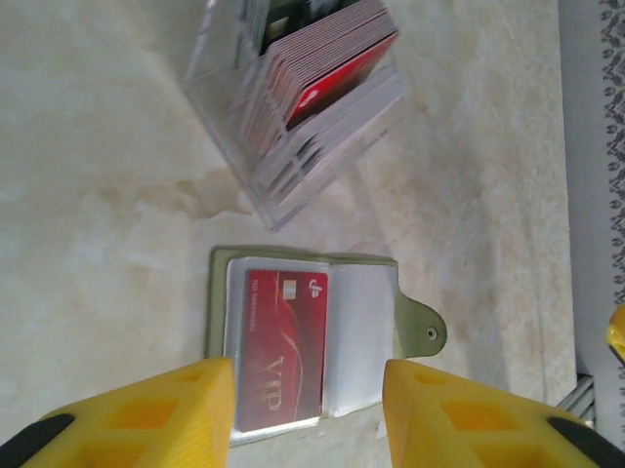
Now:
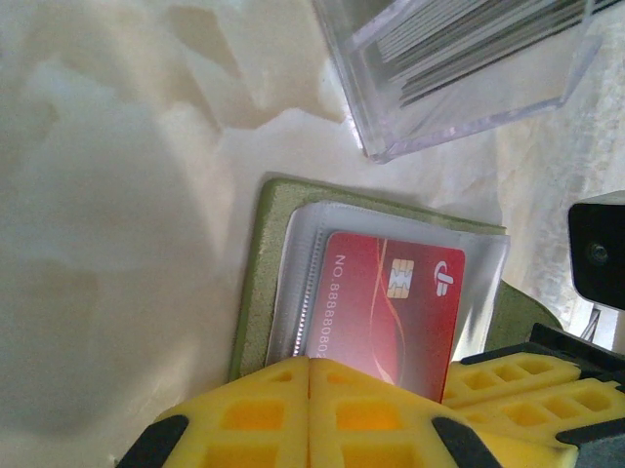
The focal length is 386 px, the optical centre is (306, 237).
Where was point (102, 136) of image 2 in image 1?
[153, 222]
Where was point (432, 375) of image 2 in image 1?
[320, 345]
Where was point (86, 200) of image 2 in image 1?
[147, 243]
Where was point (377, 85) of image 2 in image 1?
[263, 198]
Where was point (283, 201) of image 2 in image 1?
[223, 247]
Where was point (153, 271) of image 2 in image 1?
[169, 271]
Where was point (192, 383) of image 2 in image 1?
[184, 324]
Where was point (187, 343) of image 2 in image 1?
[182, 304]
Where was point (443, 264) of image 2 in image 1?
[314, 281]
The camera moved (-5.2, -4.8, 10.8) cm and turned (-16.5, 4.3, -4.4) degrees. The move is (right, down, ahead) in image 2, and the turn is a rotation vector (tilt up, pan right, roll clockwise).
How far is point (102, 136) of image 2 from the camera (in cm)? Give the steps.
Match in image 1: (153, 222)
Lens distortion: small
Corrected for the turn = (153, 222) rotated by (16.5, -4.3, 4.4) degrees = (114, 89)
Shift in y = 89 - 136 = -47 px
Pixels from centre = 89 - 237 = -148 px
Depth = (focal length * move down - pixels from centre * move ahead) / shift = (386 * (-4.8) - (-148) * 10.8) / (-47) = (-1852.8 - (-1598.4)) / (-47) = -254.4 / (-47) = 5.4 cm
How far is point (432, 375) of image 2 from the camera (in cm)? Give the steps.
Match in image 1: (320, 345)
Lens distortion: small
Corrected for the turn = (320, 345) rotated by (16.5, -4.3, 4.4) degrees = (287, 231)
Shift in x = 287 - 432 = -145 px
Pixels from centre = 287 - 306 = -19 px
Depth = (focal length * move right - pixels from centre * move ahead) / shift = (386 * (-5.2) - (-19) * 10.8) / (-145) = (-2007.2 - (-205.2)) / (-145) = -1802 / (-145) = 12.4 cm
